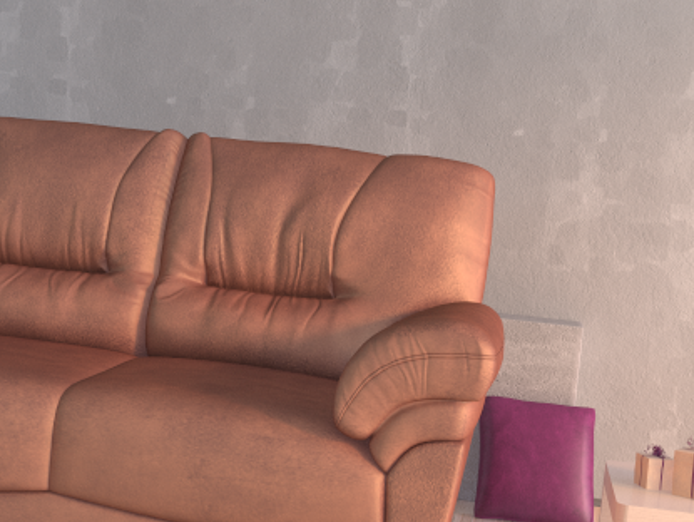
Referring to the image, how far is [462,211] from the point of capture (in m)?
3.43

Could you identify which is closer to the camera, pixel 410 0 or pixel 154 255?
pixel 154 255

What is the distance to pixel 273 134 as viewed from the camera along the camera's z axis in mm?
4462

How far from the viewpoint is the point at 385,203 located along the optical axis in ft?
11.2

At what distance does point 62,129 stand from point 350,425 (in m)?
1.30

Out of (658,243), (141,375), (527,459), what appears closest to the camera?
(141,375)

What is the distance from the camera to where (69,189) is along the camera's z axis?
3.49 metres

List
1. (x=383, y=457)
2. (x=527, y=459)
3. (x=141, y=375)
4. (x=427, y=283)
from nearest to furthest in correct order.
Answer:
(x=383, y=457), (x=141, y=375), (x=427, y=283), (x=527, y=459)

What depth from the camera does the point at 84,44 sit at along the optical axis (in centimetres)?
452

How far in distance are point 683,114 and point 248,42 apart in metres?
1.30

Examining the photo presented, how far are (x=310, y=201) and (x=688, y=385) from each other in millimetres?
1499

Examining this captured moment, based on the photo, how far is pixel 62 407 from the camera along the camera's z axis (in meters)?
2.79

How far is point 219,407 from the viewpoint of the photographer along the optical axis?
2.77 metres

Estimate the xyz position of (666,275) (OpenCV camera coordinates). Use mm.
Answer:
(929, 41, 4339)

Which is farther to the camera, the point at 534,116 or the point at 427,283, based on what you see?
the point at 534,116

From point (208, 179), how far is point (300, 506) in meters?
1.05

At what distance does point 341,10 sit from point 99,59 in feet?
2.49

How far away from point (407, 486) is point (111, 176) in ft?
3.97

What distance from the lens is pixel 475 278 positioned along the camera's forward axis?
11.2 ft

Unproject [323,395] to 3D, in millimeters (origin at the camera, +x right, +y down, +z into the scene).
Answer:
(-48, 276, 3042)

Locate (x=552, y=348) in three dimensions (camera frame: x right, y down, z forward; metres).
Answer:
(0.58, 0.25, 4.21)

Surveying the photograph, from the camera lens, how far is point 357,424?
2695 mm

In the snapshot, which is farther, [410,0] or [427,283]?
[410,0]
